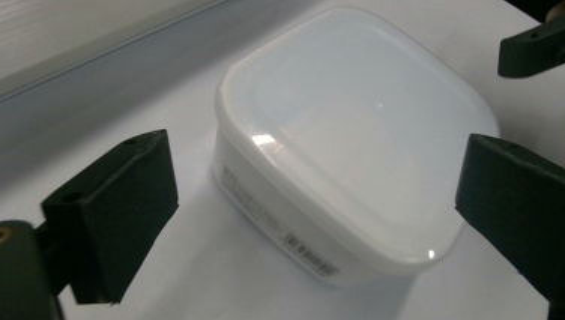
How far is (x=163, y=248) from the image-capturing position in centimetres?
15.3

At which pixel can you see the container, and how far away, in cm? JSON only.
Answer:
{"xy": [352, 138], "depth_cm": 13.7}

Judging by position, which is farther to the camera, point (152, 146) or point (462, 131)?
point (462, 131)

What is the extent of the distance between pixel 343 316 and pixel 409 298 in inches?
1.62

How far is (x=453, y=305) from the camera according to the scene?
0.178m

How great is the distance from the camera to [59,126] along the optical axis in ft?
0.555

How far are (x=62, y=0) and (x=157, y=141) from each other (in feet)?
0.536

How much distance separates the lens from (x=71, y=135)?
0.553ft

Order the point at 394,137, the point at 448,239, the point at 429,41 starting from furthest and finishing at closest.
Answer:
1. the point at 429,41
2. the point at 394,137
3. the point at 448,239

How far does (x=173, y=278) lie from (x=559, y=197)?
0.465 ft

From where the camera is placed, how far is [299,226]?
138 millimetres

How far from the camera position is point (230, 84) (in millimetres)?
132

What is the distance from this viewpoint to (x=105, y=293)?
6.7 cm

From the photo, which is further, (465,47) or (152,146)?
(465,47)

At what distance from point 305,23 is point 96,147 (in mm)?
125

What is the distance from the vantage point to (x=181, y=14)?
0.225 meters

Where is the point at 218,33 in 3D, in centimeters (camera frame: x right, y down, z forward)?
(-4.6, -9.2, 23.7)

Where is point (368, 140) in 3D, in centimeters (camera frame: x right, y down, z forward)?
(3.7, -0.8, 13.9)
